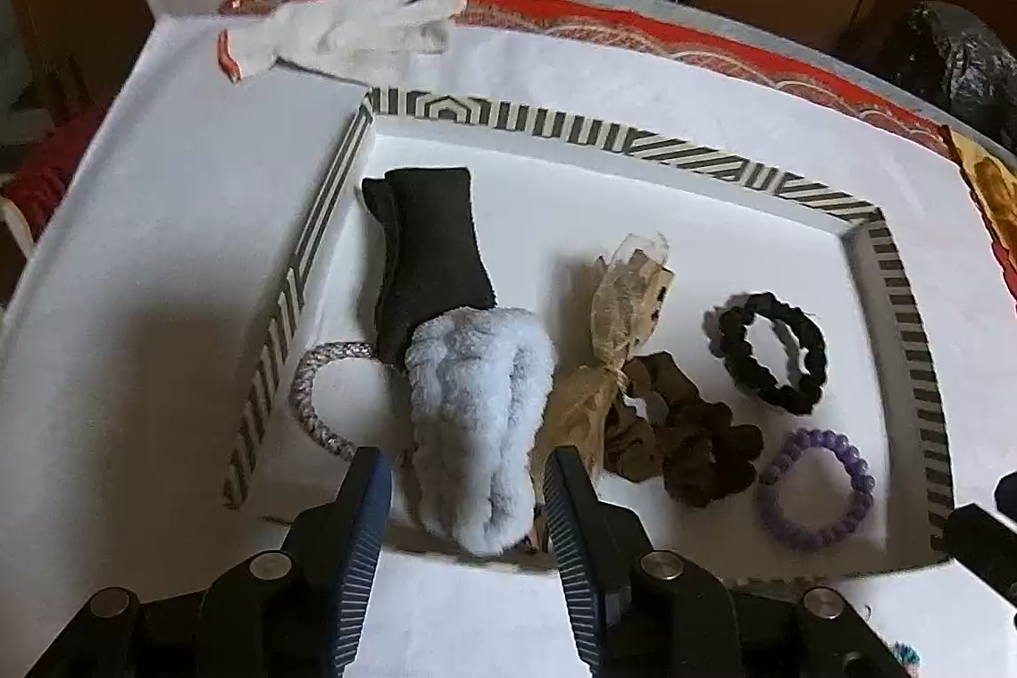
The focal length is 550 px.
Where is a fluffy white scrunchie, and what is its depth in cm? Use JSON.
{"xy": [480, 368], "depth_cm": 17.6}
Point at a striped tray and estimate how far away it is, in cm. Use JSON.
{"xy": [878, 347], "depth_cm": 26.6}
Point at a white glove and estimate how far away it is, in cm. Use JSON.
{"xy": [352, 33], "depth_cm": 35.5}
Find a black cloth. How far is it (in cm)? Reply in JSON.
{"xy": [436, 272], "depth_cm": 22.2}
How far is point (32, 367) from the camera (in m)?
0.218
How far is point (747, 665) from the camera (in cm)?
6.3
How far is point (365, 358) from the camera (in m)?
0.237
